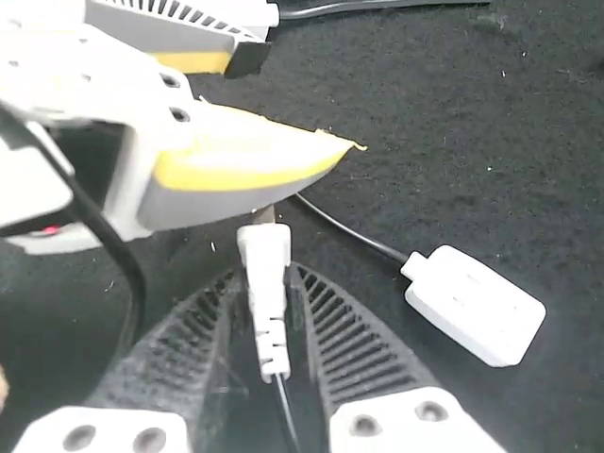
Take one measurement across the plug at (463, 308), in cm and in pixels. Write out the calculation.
Real span: about 3.3 cm
Endpoints: (447, 334), (491, 268)
Span in pixels = sqrt((491 - 447)^2 + (334 - 268)^2) = 79 px
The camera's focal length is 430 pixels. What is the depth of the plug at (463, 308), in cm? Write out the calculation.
Depth = focal length * real span / span in pixels = 430 * 3.3 / 79 = 18.0 cm
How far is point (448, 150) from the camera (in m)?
0.221
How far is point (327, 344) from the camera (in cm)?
9.5
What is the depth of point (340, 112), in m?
0.226
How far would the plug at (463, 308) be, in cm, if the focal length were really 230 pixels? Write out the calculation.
Depth = focal length * real span / span in pixels = 230 * 3.3 / 79 = 9.6 cm
